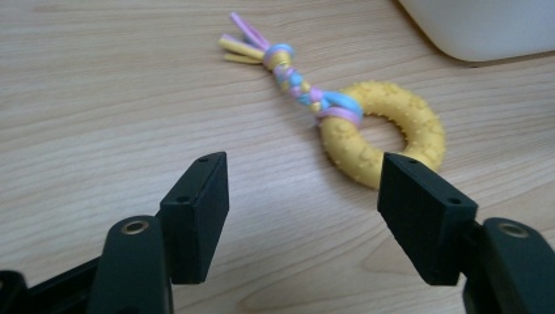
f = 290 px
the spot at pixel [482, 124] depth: 0.192 metres
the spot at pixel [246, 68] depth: 0.197 metres
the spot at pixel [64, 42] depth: 0.194 metres
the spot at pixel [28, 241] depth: 0.132 metres
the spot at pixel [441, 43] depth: 0.208 metres
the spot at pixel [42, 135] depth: 0.158 metres
